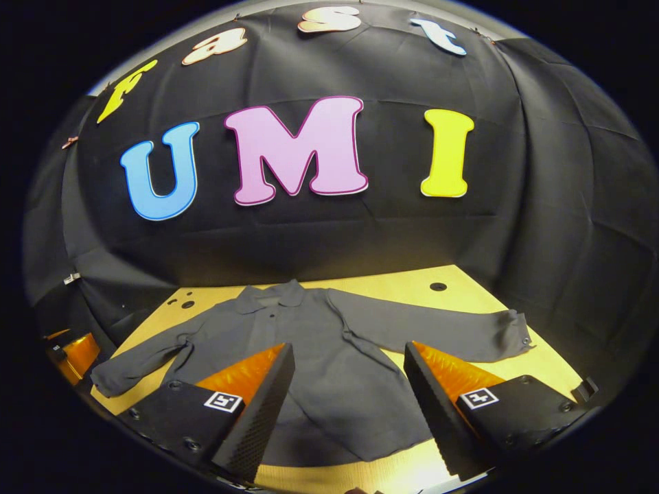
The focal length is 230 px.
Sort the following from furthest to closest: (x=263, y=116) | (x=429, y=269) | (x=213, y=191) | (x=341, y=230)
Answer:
(x=429, y=269), (x=341, y=230), (x=213, y=191), (x=263, y=116)

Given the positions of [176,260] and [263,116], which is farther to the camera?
[176,260]

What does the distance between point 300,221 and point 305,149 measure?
0.22 metres

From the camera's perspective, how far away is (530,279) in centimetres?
53.0

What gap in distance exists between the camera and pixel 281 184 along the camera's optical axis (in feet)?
1.71

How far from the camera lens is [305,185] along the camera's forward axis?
1.776 feet

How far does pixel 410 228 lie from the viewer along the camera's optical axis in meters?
0.64

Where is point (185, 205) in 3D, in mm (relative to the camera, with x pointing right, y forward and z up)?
(-412, 524, 136)

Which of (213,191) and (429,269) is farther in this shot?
(429,269)

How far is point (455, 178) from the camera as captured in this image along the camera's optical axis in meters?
0.56

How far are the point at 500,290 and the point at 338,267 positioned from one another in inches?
25.86

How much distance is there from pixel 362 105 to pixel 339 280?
60.9cm

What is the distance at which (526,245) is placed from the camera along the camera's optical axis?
0.56 meters

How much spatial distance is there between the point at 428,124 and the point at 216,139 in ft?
1.86

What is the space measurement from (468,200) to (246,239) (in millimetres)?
709

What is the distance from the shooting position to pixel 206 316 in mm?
524

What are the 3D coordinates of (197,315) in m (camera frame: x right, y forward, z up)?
(-0.384, 0.525, -0.220)

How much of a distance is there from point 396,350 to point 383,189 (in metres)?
0.45

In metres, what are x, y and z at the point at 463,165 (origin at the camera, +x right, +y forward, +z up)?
(0.407, 0.546, 0.290)

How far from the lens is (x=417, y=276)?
70.0 cm

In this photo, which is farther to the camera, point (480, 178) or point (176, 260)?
point (176, 260)

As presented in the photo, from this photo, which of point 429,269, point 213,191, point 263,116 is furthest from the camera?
point 429,269

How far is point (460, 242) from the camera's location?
0.68m
